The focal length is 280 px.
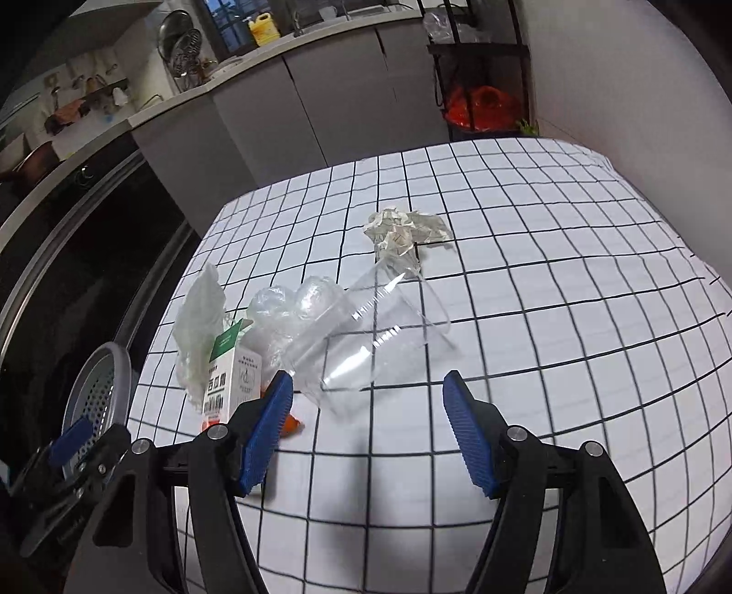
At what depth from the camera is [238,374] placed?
0.555 ft

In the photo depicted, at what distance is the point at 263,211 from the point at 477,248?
338mm

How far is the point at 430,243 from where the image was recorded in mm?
262

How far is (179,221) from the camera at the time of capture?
694 mm

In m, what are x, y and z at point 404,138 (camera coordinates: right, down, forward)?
(0.148, -0.702, 0.976)

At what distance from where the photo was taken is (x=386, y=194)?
336mm

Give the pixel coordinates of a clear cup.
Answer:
(366, 338)

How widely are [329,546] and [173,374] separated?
24.3 centimetres

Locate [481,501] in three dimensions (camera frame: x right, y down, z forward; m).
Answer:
(0.066, 0.109, 0.125)

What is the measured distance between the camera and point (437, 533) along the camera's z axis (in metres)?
0.120

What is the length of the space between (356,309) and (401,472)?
13.6 centimetres

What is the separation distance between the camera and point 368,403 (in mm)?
184

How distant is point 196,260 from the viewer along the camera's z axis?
1.296ft

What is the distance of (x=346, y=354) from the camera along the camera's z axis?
0.213 m

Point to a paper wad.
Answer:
[403, 231]

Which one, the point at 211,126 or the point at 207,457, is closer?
the point at 207,457

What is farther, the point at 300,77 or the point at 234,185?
the point at 234,185

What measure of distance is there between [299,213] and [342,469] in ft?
1.087

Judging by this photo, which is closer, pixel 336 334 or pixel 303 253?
pixel 336 334
